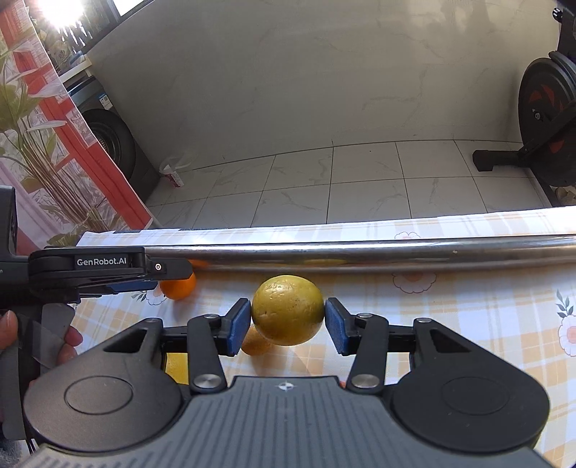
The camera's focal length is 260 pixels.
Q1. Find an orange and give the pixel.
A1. column 179, row 287

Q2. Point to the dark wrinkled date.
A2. dark wrinkled date not visible

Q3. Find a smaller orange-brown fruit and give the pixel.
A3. column 255, row 345

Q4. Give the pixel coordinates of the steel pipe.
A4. column 360, row 252

